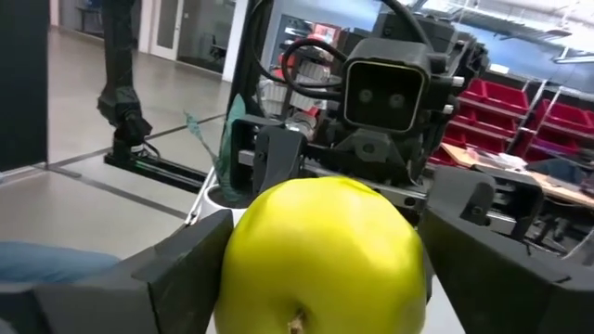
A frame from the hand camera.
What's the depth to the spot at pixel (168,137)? 302.7 centimetres
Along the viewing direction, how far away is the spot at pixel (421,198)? 17.0 centimetres
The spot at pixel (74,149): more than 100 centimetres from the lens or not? yes
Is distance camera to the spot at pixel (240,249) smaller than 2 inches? no
